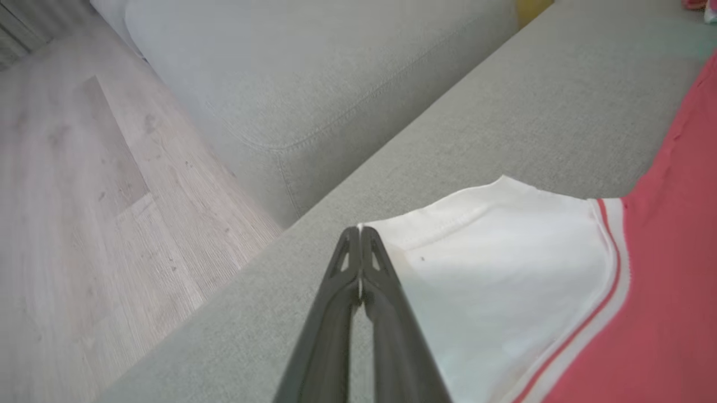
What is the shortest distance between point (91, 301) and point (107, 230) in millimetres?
222

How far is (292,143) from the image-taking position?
354 mm

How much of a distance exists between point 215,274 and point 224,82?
0.439 meters

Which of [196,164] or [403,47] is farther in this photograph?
[196,164]

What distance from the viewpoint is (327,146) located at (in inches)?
14.31

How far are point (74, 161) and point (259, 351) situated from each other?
1.378m

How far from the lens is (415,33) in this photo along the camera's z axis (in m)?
0.402

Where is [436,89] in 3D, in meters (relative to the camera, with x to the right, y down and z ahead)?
(0.121, -0.192, 0.422)

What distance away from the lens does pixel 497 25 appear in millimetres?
449

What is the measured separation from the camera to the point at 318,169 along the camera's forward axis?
370 millimetres

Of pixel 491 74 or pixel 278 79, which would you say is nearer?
pixel 491 74

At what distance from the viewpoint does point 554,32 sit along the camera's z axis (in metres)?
0.315

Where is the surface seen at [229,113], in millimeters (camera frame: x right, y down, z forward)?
(-190, -147, 401)

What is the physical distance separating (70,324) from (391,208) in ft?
3.034

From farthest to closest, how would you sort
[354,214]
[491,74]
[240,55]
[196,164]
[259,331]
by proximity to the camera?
[196,164], [240,55], [491,74], [354,214], [259,331]

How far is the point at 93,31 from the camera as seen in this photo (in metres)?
1.848

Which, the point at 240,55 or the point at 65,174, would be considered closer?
the point at 240,55

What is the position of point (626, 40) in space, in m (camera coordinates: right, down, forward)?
(0.287, -0.186, 0.274)

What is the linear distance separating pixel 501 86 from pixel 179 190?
0.887 m

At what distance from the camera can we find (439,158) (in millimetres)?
247

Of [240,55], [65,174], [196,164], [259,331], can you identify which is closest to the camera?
[259,331]

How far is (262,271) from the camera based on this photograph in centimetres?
23.7

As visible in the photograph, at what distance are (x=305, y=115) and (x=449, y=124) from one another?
18.7 centimetres
